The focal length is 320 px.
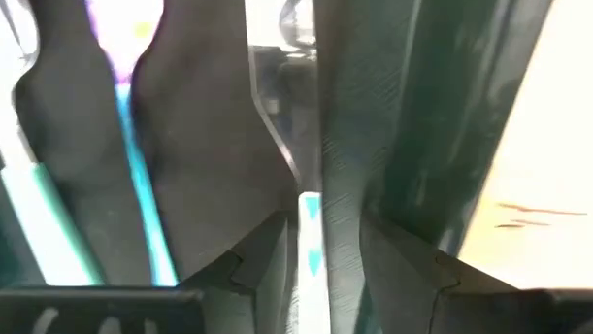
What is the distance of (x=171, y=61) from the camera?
93 millimetres

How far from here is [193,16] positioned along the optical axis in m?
0.086

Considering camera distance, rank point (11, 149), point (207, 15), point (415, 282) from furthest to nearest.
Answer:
point (11, 149), point (207, 15), point (415, 282)

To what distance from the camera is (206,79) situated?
9.4 cm

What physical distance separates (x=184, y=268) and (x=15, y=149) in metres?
0.076

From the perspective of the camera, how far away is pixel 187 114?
3.92 inches

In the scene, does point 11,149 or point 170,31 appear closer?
point 170,31

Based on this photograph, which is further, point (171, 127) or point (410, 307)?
point (171, 127)

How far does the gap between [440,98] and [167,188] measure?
95 mm

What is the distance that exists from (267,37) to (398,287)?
7.3cm

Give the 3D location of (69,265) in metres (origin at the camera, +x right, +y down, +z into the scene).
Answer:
(-0.097, 0.042, 0.133)

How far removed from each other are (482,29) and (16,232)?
0.605ft

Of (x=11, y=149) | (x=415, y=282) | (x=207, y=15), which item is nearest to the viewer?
(x=415, y=282)

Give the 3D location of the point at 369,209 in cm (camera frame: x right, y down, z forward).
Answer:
(2.4, 1.4, 10.4)

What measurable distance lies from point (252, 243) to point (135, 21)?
71 mm

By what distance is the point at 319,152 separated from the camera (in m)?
0.099

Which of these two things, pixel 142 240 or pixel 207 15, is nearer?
pixel 207 15

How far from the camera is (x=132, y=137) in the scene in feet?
0.345

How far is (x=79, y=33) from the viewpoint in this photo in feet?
0.306

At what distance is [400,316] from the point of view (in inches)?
2.89

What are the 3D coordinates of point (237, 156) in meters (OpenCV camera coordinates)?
(-0.020, -0.003, 0.104)

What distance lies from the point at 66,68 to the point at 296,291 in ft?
0.369

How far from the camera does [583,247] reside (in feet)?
0.331
